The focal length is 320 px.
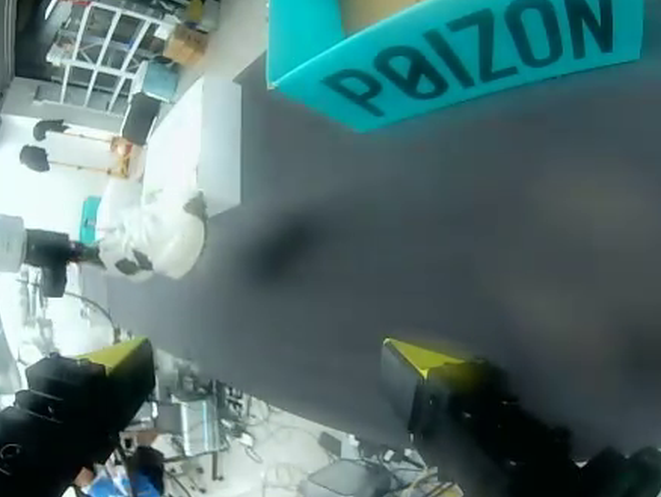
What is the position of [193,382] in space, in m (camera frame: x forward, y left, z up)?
(2.034, 0.953, -1.007)

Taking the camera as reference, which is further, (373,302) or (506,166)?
(373,302)

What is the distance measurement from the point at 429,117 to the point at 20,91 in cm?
558.8

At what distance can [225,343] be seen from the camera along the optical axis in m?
0.61

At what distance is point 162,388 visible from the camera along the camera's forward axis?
208.6 cm

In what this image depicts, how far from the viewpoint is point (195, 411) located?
176.4 cm

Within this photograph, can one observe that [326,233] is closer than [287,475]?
Yes

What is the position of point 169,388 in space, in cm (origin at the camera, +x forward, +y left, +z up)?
(212.9, 121.9, -115.2)

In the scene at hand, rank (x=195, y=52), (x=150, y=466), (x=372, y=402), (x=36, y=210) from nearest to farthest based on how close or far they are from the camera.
(x=372, y=402)
(x=150, y=466)
(x=195, y=52)
(x=36, y=210)

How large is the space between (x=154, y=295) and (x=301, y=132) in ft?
2.51

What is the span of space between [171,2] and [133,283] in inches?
120.64

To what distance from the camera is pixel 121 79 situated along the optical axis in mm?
3188

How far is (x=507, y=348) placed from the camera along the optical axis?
0.911 feet

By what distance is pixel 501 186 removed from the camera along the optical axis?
293 millimetres

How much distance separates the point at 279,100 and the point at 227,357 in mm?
518

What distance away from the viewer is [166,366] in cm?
249.4

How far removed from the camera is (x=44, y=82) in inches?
113.27

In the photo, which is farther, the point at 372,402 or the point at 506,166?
the point at 372,402

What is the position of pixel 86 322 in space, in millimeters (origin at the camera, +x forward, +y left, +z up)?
(3214, 3129, -1058)

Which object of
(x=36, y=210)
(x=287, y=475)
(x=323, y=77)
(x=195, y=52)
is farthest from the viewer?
(x=36, y=210)

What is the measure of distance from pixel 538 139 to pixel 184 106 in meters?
0.71

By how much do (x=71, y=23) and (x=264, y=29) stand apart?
9.903 feet

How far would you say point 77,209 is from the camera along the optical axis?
10.890 ft
